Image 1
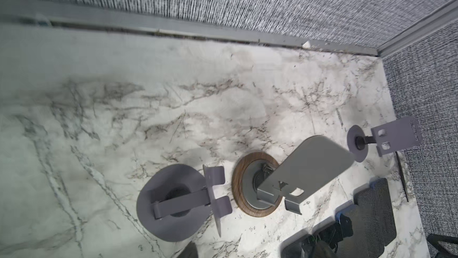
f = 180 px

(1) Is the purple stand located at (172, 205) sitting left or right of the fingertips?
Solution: Left.
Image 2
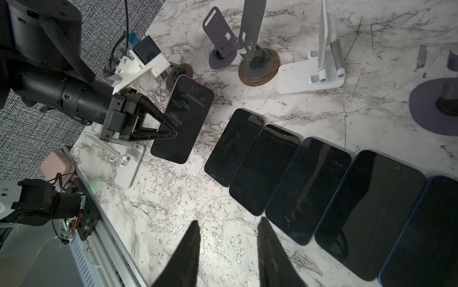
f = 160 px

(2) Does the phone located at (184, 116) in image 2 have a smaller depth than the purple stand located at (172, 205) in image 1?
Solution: No.
